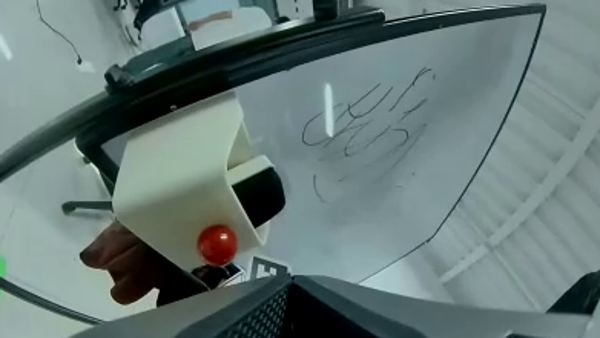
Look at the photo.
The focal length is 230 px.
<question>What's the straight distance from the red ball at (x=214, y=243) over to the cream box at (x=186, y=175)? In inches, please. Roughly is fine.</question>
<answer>Approximately 2 in.</answer>
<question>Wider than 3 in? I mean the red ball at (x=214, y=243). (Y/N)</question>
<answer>N.</answer>
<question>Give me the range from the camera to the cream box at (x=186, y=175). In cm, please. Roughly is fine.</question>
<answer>Approximately 14 cm.</answer>
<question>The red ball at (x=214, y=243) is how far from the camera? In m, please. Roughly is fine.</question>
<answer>Approximately 0.16 m.</answer>
